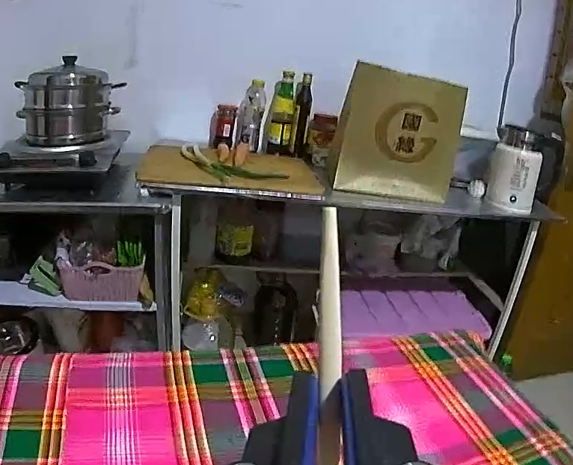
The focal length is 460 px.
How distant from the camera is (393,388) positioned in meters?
0.483

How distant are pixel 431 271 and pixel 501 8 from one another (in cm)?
99.9

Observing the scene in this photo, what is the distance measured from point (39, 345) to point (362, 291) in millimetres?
1034

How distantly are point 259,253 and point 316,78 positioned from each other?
0.584 metres

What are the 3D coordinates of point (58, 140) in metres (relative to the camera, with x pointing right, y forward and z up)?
(-0.568, 1.032, 0.235)

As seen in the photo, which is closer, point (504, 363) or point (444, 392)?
point (444, 392)

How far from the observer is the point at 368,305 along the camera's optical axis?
54.91 inches

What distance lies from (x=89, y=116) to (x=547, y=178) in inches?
49.56

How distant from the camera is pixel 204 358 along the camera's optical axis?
49.8 cm

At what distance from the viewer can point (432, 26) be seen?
4.561ft

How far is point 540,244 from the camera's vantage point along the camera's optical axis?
1.308m

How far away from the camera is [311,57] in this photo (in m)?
1.378

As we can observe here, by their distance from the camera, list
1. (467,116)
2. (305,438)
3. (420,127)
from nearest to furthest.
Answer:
(305,438), (420,127), (467,116)

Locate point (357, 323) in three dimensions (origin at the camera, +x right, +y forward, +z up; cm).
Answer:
(20.5, 130.0, -26.2)

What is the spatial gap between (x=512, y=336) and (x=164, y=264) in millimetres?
1169

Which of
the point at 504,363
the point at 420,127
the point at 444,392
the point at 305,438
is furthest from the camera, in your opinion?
the point at 504,363

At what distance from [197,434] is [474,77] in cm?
151.3

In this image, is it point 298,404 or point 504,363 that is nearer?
point 298,404

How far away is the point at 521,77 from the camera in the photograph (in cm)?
149.8

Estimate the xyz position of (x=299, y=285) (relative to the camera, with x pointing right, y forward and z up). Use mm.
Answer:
(43, 1539, -179)

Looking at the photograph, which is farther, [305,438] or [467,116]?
[467,116]

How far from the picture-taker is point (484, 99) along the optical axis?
151.4 cm

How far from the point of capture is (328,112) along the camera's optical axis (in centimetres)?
145.3
